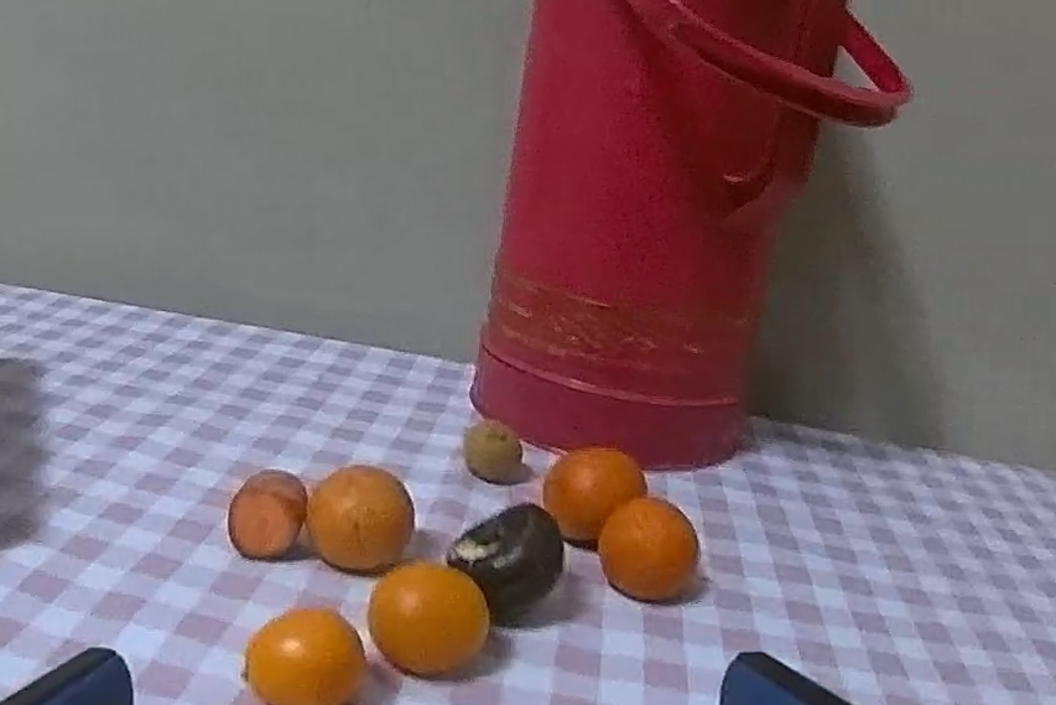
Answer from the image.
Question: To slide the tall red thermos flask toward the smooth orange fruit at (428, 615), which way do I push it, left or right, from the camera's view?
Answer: left

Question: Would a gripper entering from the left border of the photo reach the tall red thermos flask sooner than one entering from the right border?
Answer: no

